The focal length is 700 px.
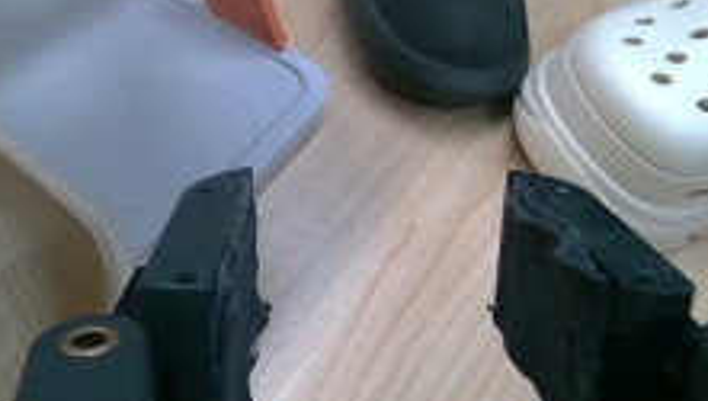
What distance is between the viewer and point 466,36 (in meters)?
0.320

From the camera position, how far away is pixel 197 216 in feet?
0.302

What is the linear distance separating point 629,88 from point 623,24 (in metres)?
0.042

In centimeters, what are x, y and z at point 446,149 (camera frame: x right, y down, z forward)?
(4.0, -2.2, 30.9)

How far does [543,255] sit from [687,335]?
22 millimetres

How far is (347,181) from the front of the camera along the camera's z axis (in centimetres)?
28.3

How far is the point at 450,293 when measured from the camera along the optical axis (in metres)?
0.263

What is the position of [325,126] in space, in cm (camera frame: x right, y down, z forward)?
(-1.3, -3.1, 29.8)

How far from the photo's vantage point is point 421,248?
10.72 inches

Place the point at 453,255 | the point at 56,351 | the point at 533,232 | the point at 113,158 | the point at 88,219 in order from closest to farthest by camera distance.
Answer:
the point at 56,351 < the point at 533,232 < the point at 88,219 < the point at 113,158 < the point at 453,255

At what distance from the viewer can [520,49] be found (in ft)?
1.072

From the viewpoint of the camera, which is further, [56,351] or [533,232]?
[533,232]

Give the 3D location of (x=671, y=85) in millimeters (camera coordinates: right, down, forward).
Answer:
(120, -44, 272)

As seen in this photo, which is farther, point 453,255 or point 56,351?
point 453,255

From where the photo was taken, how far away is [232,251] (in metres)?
0.087

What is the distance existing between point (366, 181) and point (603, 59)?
4.12 inches

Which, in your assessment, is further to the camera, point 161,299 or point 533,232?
point 533,232

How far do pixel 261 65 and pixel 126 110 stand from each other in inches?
2.42

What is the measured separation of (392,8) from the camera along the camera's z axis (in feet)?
1.050

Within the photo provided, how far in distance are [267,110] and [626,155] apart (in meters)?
0.139

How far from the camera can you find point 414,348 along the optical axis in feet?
0.805

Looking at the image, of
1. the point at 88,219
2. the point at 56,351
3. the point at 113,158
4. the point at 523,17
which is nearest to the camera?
the point at 56,351

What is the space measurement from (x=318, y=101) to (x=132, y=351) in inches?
8.96
